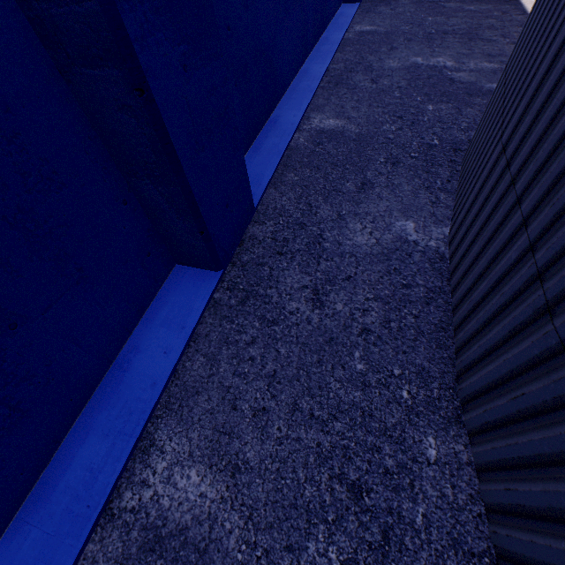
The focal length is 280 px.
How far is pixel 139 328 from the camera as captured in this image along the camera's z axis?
243cm

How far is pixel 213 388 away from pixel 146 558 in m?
0.96

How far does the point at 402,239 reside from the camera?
9.26ft

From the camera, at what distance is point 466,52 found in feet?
17.9

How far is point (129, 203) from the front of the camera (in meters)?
2.12

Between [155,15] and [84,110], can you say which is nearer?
[155,15]

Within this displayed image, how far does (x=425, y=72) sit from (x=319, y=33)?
2.84 m

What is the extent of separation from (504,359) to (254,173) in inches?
126

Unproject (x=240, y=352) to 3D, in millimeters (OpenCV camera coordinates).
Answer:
(-337, 564, 2270)

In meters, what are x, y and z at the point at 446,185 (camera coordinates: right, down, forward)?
(1.88, -1.11, 3.24)

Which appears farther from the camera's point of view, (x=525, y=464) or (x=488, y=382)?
(x=488, y=382)

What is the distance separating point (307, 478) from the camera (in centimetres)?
175

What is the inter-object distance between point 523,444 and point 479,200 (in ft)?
5.49

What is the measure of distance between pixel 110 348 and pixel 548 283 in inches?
108

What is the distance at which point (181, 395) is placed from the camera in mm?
2111

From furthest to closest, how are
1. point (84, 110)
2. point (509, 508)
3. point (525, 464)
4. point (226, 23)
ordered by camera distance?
1. point (226, 23)
2. point (84, 110)
3. point (509, 508)
4. point (525, 464)

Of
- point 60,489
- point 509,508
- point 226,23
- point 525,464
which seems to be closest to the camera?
point 525,464

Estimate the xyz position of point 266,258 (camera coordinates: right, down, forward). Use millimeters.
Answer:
(-164, -243, 2832)

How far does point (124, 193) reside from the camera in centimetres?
206

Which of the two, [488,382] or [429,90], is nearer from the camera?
[488,382]

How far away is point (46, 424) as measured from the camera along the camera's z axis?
1810 millimetres

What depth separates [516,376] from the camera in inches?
55.1

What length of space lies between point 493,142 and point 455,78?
3832 millimetres
